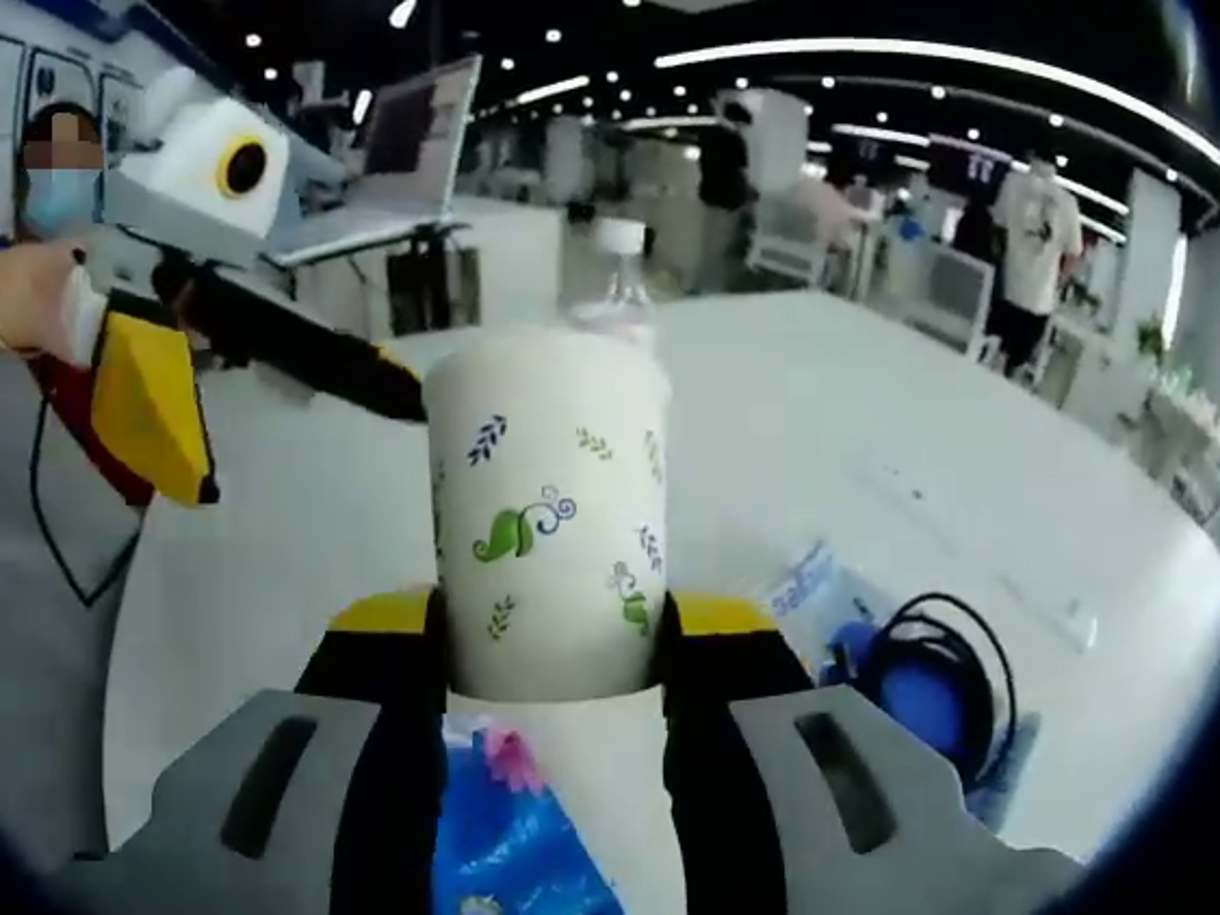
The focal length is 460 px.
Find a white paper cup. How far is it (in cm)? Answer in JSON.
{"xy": [547, 510], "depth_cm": 8.9}
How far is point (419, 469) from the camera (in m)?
0.336
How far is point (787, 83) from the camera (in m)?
3.097
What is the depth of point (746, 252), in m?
2.878
